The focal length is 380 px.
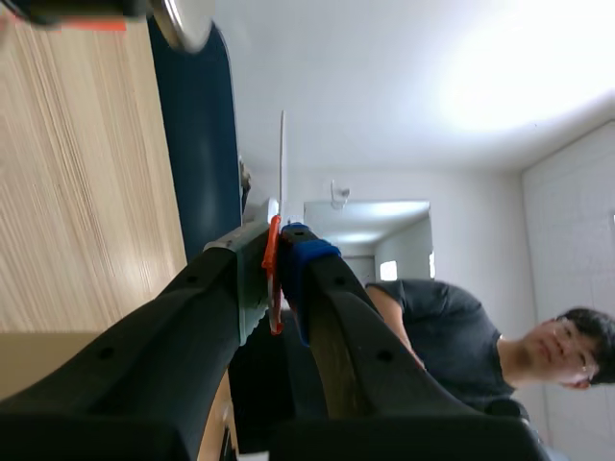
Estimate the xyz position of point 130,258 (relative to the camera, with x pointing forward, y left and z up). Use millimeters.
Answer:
(388, 190, -32)

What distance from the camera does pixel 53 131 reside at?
25.9cm

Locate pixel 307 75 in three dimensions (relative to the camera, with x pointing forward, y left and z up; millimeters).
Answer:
(1756, 30, 716)

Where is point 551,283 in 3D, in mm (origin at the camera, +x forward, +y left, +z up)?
(2635, -1683, -394)

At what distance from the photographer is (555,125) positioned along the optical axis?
2.201 meters

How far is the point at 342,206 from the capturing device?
3006 mm

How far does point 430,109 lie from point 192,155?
5.867 ft

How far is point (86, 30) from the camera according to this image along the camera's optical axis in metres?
0.300

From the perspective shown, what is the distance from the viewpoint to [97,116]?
12.32 inches

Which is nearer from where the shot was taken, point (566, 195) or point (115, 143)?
point (115, 143)

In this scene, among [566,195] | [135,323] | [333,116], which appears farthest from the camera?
[566,195]

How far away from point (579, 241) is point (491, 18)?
5.451ft

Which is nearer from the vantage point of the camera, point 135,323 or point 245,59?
point 135,323

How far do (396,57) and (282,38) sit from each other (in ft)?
1.630

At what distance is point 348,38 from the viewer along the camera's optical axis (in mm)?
1502

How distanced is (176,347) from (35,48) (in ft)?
0.871

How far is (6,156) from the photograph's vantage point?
220 millimetres

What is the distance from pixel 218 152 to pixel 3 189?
38.5cm

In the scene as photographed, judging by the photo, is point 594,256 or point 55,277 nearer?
point 55,277

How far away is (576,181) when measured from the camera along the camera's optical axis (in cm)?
237.6

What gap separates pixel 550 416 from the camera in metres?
2.656

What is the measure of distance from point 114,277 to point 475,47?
5.476 ft

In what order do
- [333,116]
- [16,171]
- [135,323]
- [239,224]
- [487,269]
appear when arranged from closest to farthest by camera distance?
[135,323], [16,171], [239,224], [333,116], [487,269]
